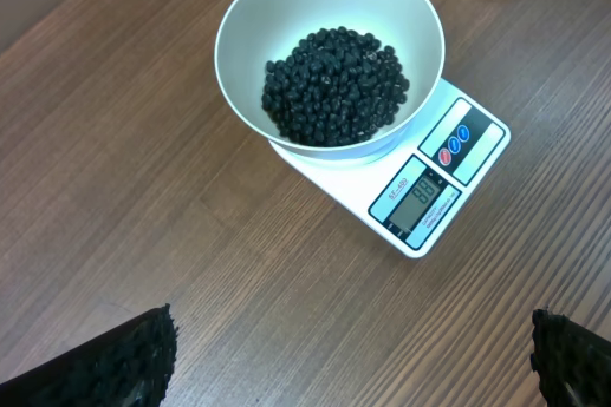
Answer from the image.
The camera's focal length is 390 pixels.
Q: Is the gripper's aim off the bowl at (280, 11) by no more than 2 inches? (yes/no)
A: no
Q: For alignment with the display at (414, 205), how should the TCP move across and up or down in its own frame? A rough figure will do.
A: right: 2 inches / down: 3 inches
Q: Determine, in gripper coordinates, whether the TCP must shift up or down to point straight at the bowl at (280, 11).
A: up
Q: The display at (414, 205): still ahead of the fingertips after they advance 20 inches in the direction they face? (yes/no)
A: no
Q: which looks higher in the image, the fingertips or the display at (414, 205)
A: the display at (414, 205)
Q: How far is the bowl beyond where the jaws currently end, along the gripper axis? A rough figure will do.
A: 11 inches
